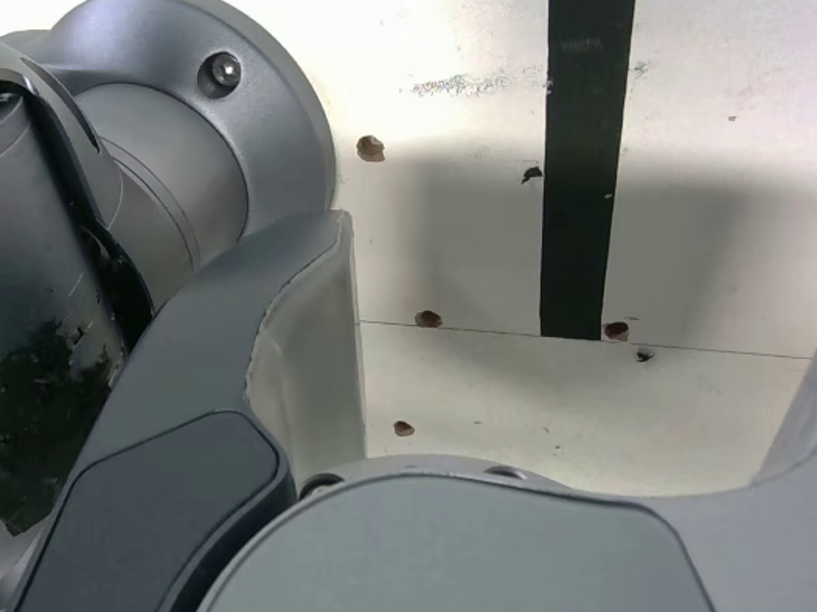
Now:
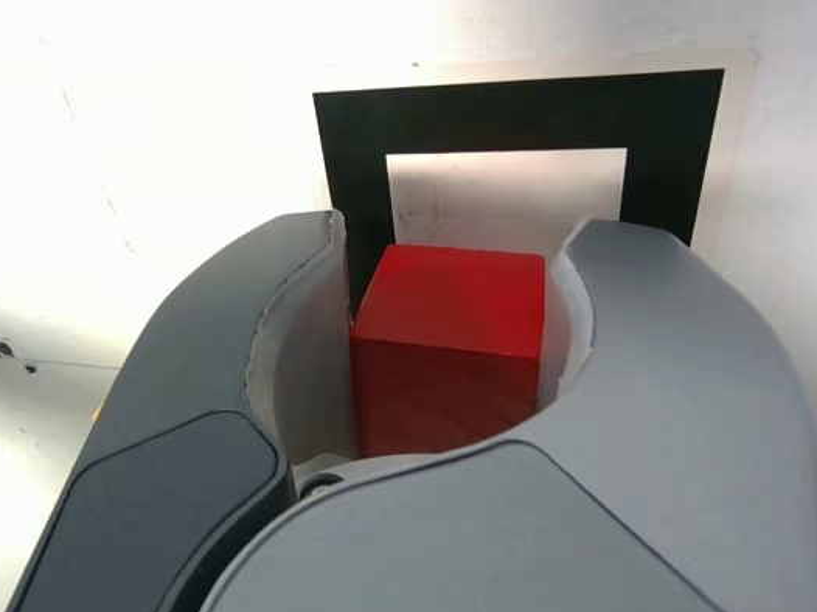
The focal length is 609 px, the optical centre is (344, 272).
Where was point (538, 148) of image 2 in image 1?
out of view
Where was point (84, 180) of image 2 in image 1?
out of view
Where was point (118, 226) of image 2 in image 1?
out of view
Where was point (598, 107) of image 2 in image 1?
out of view
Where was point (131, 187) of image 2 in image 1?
out of view
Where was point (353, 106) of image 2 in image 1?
out of view
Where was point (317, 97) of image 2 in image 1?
out of view
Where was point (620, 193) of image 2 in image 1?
out of view
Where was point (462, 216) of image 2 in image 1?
out of view
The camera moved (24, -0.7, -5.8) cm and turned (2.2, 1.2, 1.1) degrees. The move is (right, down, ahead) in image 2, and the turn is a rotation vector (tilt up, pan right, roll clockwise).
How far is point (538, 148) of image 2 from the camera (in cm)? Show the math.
In image 1: out of view, so can't triangulate
Estimated depth: about 15.5 cm
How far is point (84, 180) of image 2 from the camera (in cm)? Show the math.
In image 1: out of view, so can't triangulate
Estimated depth: about 20.0 cm
